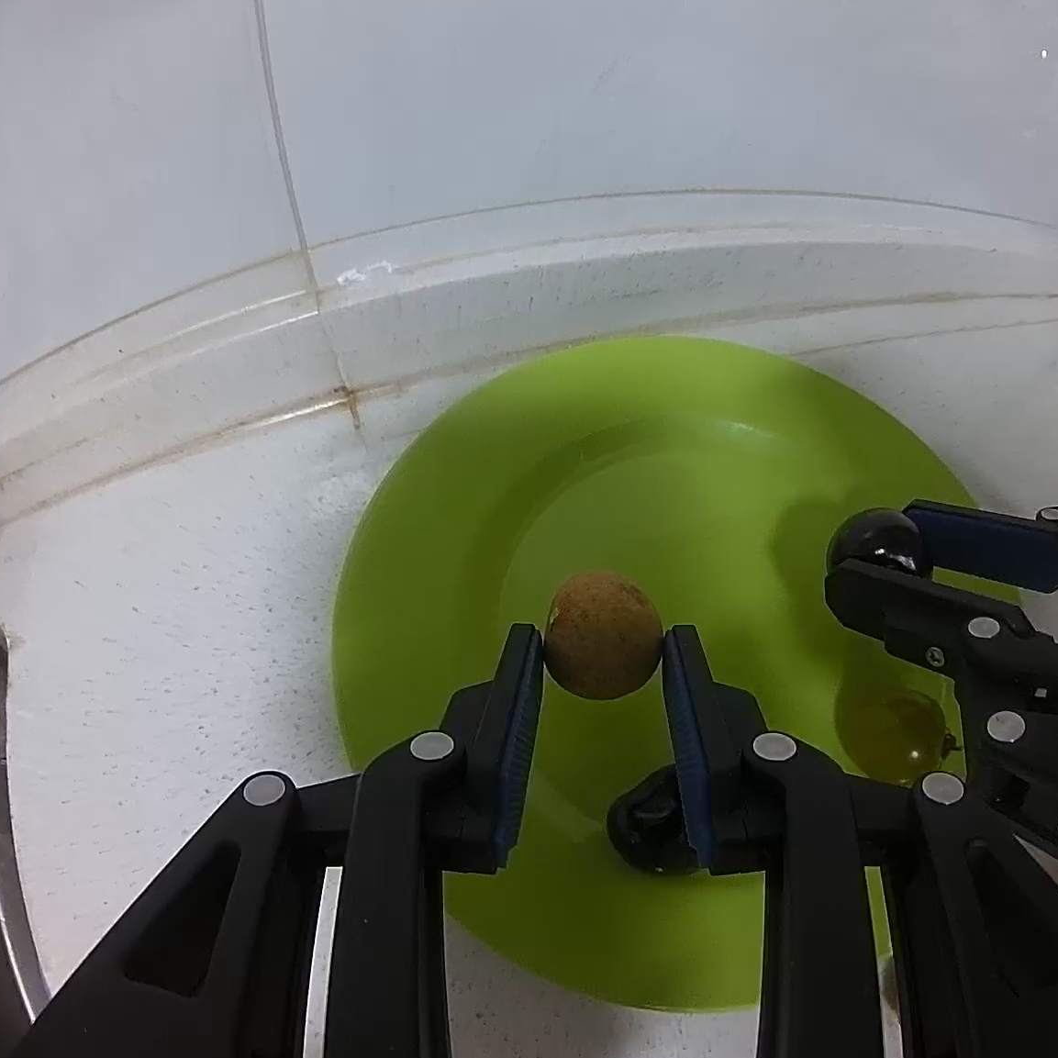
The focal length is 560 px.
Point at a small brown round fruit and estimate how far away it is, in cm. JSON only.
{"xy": [605, 647], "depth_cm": 11.3}
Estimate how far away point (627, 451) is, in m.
0.19
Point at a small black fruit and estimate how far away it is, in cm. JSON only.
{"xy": [646, 821], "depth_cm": 11.0}
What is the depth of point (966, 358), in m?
0.27
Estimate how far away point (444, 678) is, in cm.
13.8
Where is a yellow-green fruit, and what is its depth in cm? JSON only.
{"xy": [889, 725], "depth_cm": 12.6}
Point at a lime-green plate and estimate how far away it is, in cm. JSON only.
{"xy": [462, 518], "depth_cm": 16.5}
